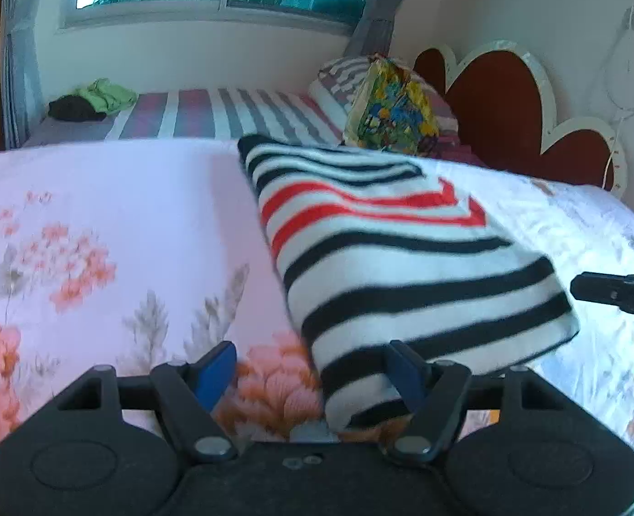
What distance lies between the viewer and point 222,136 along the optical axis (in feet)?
3.508

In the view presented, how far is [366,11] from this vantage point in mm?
1450

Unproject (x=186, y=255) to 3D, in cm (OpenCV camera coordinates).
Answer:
(-9.5, -0.2, 23.1)

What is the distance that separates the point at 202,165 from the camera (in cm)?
33.4

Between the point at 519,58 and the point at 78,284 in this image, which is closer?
the point at 78,284

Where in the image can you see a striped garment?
[395,268]

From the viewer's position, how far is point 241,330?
0.648 feet

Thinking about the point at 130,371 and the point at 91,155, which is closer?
the point at 130,371

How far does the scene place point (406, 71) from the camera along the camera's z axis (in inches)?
50.71

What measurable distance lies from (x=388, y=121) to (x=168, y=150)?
1066 millimetres

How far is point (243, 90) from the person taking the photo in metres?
1.557

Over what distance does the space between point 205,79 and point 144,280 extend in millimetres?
1630

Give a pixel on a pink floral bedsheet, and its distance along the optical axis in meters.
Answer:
(94,195), 0.259 meters

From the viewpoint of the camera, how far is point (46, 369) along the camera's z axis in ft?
0.447

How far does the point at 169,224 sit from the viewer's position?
25.3 centimetres

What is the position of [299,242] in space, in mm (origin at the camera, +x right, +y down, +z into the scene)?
(-11, -10, 217)

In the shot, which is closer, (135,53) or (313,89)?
(135,53)

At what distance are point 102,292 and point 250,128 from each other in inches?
43.36

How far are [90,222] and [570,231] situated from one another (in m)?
0.670
